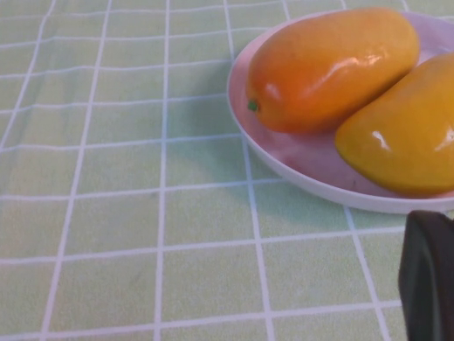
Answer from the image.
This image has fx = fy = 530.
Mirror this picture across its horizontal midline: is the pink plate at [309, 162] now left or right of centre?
right
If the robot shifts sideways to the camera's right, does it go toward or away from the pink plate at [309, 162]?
toward
